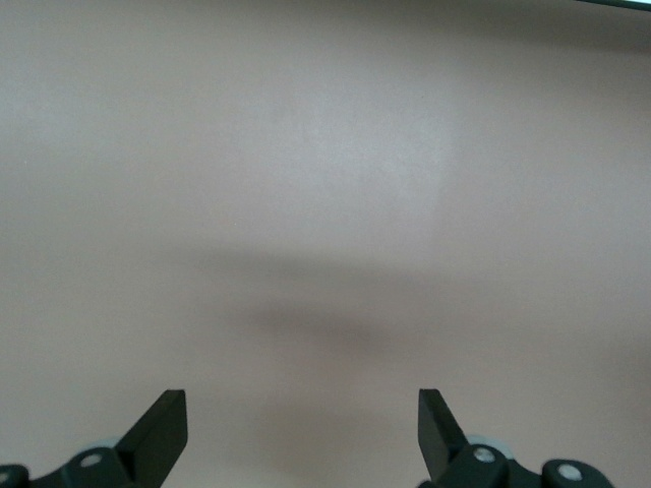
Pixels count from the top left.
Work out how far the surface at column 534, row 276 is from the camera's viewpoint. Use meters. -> approx. 0.511 m
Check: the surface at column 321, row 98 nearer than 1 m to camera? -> yep
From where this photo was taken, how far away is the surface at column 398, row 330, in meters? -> approx. 0.534 m
